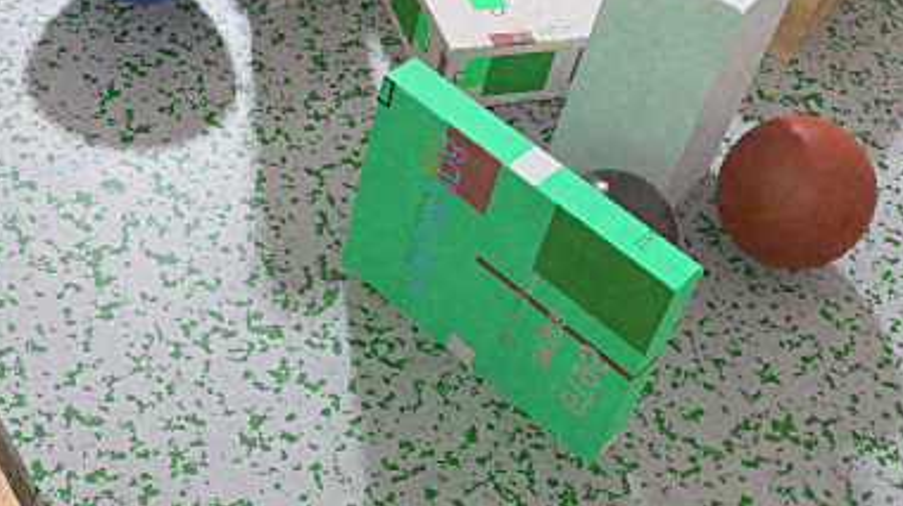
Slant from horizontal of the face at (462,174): 90°
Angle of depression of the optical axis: 46°
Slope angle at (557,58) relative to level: 90°
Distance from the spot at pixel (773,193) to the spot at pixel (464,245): 5.7 in
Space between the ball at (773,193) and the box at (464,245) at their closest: 4.3 in
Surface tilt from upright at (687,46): 0°
